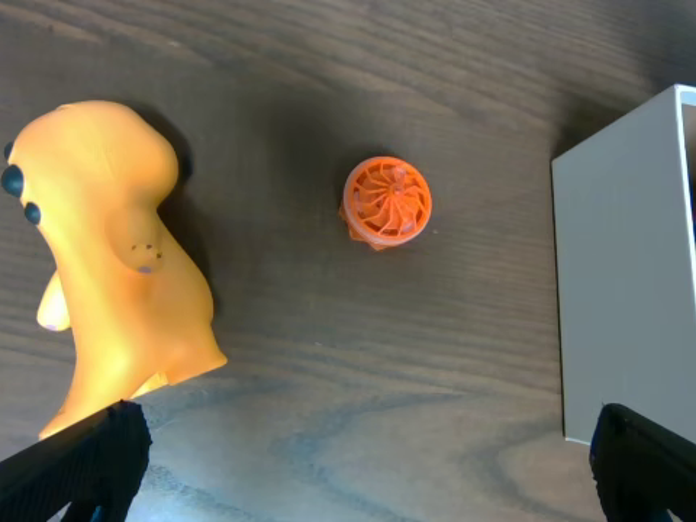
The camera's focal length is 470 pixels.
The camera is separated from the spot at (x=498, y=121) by 0.324 m.
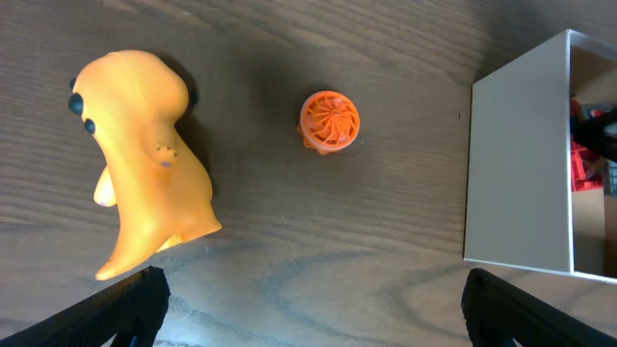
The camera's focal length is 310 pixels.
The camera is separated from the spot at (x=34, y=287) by 0.214 m.
